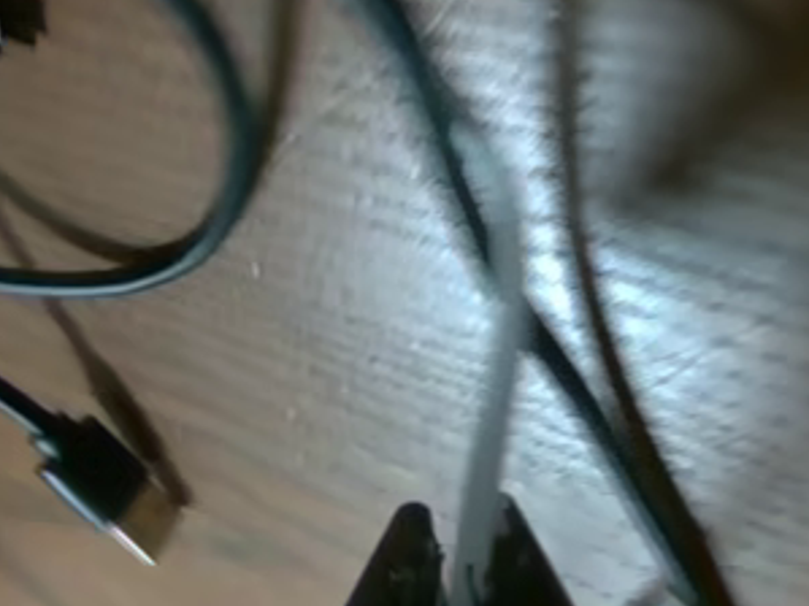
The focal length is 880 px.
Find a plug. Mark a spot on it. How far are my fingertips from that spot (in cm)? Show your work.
Where the fingertips would meet: at (431, 592), depth ≈ 9.5 cm
Plug: at (96, 472), depth ≈ 17.5 cm
Ahead = object depth - fingertip depth = 17.5 - 9.5 = 8.0 cm
Right of the fingertips ≈ -6.7 cm
Down from the fingertips ≈ 0.6 cm
Total distance = √(ahead² + right² + down²) = √(8.0² + (-6.7)² + 0.6²) = 10.5 cm
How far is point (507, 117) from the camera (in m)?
0.110
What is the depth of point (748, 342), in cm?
11.4
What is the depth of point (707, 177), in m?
0.105
